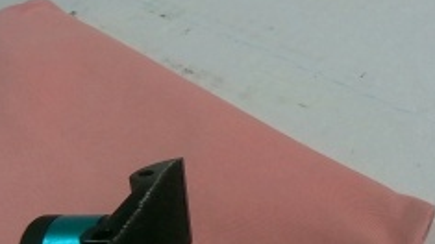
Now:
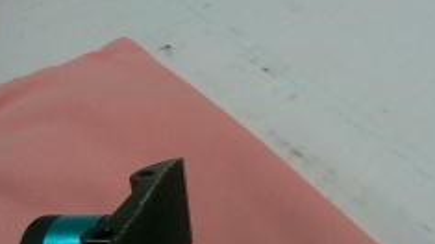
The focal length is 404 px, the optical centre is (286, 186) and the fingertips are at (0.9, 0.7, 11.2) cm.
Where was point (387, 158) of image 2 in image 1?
[270, 61]
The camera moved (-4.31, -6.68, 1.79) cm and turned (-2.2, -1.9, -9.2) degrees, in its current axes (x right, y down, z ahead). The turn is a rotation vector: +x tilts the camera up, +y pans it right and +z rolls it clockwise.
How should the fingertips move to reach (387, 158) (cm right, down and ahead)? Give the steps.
In image 1: (270, 61)
Lens distortion: small
Without the rotation = (270, 61) rotated by (2.2, 1.9, 9.2) degrees = (305, 44)
Parallax in y = 44 - 158 = -114 px
Pixels from centre = 44 - 186 = -142 px
Depth = (focal length * move down - pixels from centre * move ahead) / parallax = (404 * (-6.68) - (-142) * 1.79) / (-114) = (-2698.72 - (-254.18)) / (-114) = -2444.54 / (-114) = 21.4 cm
Right of the camera = (x - centre x) * depth / focal length = (387 - 286) * 21.4 / 404 = 5.3 cm
Down from the camera = (y - centre y) * depth / focal length = (158 - 186) * 21.4 / 404 = -1.5 cm
Offset = (right, down, depth) - fingertips = (5.3, -1.5, 21.4) - (0.9, 0.7, 11.2) = (4.4, -2.2, 10.2) cm
Between the fingers? no
